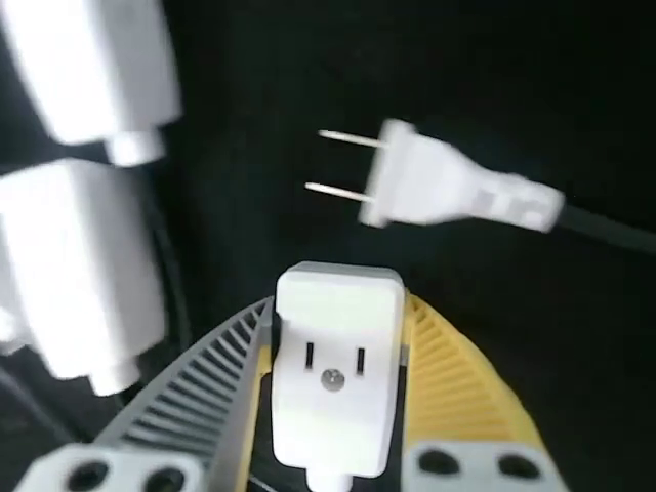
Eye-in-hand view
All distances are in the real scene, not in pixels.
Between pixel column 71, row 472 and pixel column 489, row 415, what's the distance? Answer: Somewhere around 6.9cm.
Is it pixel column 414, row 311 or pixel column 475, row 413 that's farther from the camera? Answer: Pixel column 414, row 311 is the more distant one.
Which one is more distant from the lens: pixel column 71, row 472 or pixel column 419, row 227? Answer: Pixel column 419, row 227 sits farther back.
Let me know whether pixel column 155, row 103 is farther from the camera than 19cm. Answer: no
